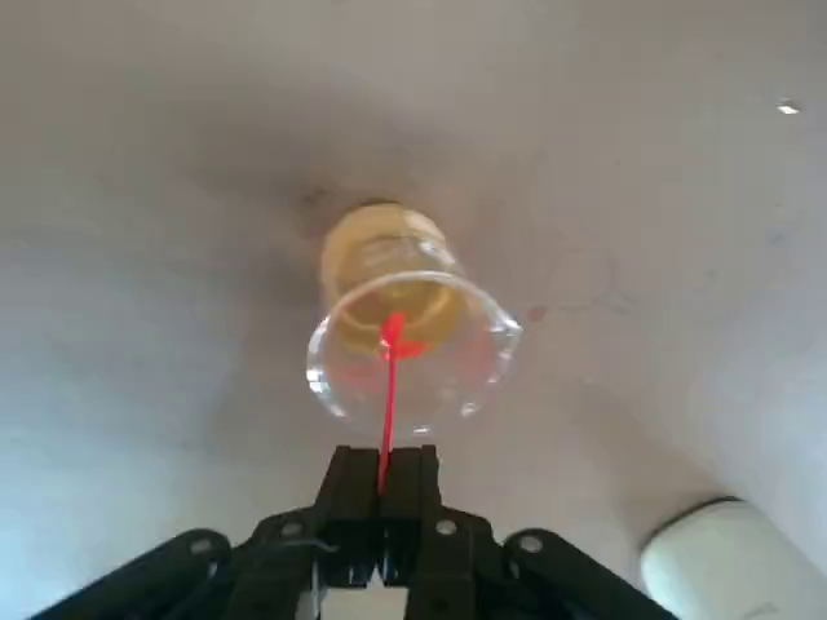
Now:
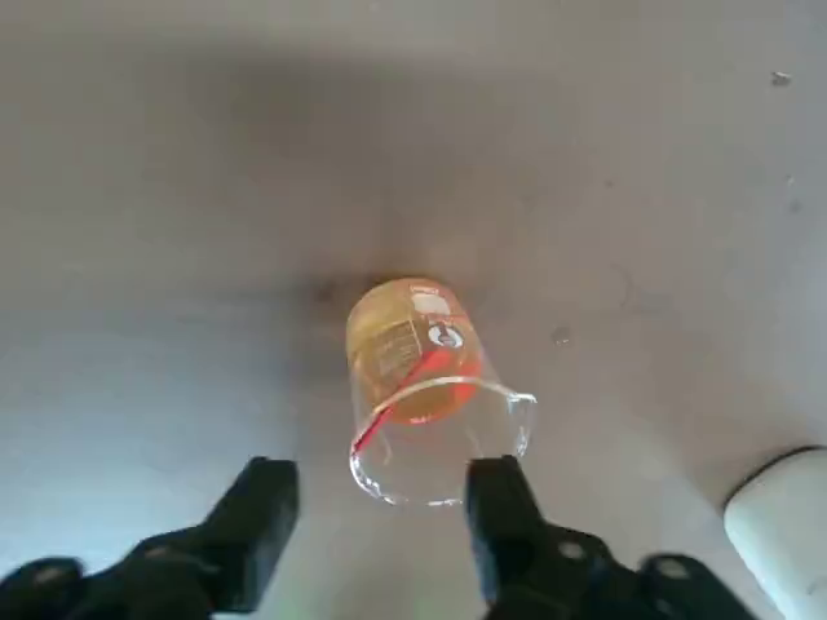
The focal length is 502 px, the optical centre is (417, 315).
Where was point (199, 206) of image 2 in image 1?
[207, 57]
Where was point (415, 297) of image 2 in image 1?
[408, 218]
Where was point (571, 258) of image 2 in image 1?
[563, 234]
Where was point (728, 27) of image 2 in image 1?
[752, 42]
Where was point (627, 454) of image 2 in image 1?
[564, 466]
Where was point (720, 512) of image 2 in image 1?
[638, 552]
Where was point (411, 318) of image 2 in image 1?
[403, 231]
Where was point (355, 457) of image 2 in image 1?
[319, 342]
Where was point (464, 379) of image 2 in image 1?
[454, 278]
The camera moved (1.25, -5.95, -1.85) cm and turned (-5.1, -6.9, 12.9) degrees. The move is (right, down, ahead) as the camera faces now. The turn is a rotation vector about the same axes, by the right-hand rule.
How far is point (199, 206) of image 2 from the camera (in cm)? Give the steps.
Match in image 1: (207, 57)
Lens distortion: small
Corrected for the turn = (207, 57) rotated by (5.1, 6.9, -12.9) degrees = (211, 60)
Parallax in y = 60 - 206 = -146 px
Pixels from centre = 60 - 315 = -255 px
Depth = (focal length · move down - pixels from centre · move ahead) / parallax = (502 · (-5.95) - (-255) · (-1.85)) / (-146) = (-2986.9 - 471.75) / (-146) = -3458.65 / (-146) = 23.7 cm
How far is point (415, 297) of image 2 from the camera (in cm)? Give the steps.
Match in image 1: (408, 218)
Lens distortion: small
Corrected for the turn = (408, 218) rotated by (5.1, 6.9, -12.9) degrees = (441, 168)
Parallax in y = 168 - 297 = -129 px
Pixels from centre = 168 - 315 = -147 px
Depth = (focal length · move down - pixels from centre · move ahead) / parallax = (502 · (-5.95) - (-147) · (-1.85)) / (-129) = (-2986.9 - 271.95) / (-129) = -3258.85 / (-129) = 25.3 cm
